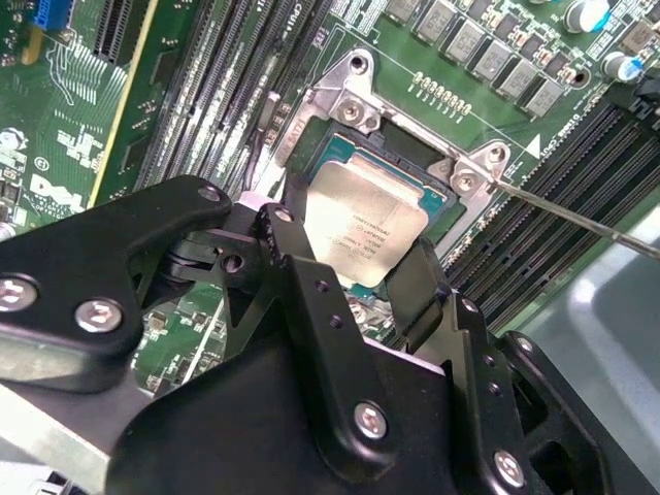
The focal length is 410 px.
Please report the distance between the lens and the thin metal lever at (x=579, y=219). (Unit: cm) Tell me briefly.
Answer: 14.8 cm or so.
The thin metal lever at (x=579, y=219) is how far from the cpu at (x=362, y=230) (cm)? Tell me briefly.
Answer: approx 8.0 cm
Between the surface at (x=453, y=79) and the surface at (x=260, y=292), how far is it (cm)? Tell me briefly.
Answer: It comes to 9.0 cm.
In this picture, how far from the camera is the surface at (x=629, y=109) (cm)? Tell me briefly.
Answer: Somewhere near 12.1 cm.
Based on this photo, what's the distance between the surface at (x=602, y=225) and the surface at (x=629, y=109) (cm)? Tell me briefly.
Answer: ~4.6 cm
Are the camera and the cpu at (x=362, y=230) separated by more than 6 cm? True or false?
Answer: True
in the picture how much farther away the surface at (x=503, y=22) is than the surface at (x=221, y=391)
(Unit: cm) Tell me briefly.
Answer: Something like 5.6 cm.
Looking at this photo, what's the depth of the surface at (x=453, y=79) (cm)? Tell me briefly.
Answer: That's 12.9 cm.
